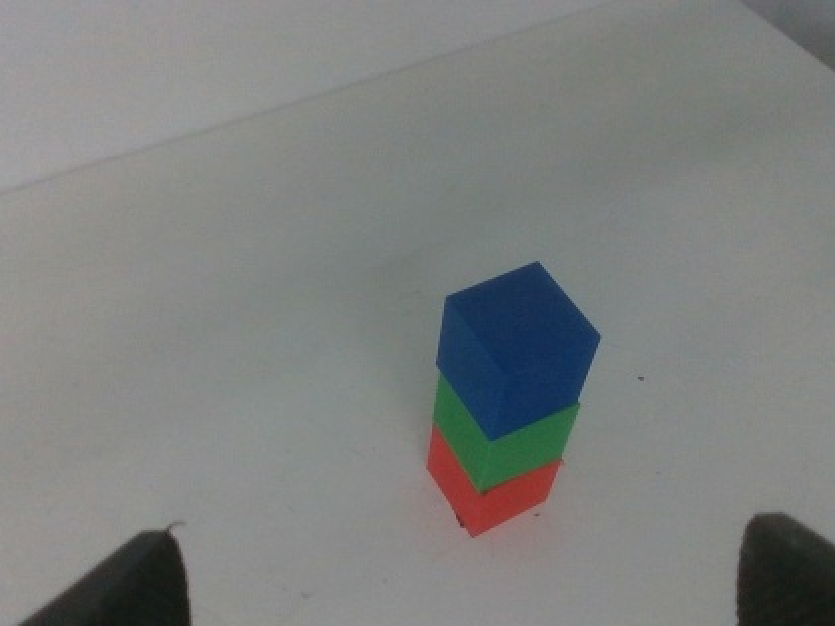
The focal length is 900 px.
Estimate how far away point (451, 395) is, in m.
0.434
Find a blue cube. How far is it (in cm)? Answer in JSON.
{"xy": [519, 335], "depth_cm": 38.7}
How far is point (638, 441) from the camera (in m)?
0.529
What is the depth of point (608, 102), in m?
0.714
